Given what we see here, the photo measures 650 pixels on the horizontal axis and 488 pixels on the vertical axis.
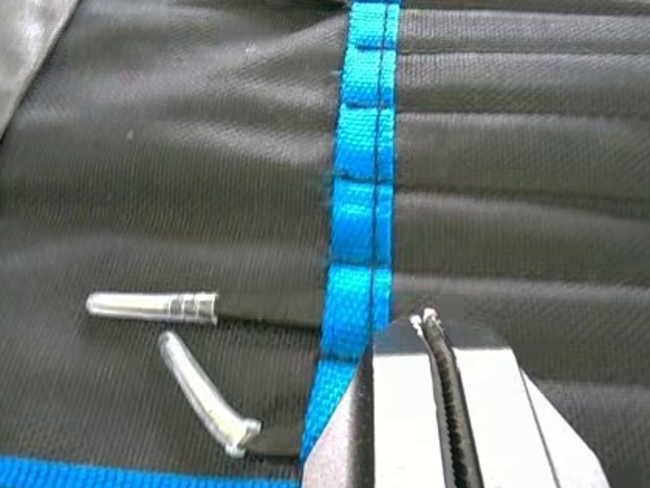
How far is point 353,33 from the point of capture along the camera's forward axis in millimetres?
155

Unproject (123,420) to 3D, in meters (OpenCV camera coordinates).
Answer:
(-0.035, 0.031, 0.106)

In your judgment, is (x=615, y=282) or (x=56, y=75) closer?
(x=615, y=282)

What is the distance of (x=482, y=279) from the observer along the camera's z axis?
0.117 meters

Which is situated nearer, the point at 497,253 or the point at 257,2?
the point at 497,253

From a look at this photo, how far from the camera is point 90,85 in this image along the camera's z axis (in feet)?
0.515

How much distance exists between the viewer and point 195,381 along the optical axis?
0.107 metres

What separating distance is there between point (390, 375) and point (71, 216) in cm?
8.9

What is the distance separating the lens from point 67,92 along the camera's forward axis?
0.512ft

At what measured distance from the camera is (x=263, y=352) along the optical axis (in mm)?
112

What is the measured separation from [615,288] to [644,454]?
33 millimetres

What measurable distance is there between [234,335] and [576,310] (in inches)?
2.51

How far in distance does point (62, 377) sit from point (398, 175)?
0.248ft

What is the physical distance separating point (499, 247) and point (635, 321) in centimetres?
2.9

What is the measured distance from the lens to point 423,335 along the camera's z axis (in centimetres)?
8.3

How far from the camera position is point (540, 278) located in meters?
0.117

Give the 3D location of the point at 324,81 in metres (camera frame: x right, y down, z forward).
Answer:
(0.000, -0.038, 0.149)

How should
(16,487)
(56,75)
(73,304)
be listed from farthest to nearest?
(56,75), (73,304), (16,487)

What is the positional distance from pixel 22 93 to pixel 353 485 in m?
0.136

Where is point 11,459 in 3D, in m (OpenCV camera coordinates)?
(-0.052, 0.036, 0.102)

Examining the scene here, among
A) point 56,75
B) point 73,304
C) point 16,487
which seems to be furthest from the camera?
point 56,75

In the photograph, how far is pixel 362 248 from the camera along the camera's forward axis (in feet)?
0.393

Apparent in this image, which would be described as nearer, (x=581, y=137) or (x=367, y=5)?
(x=581, y=137)
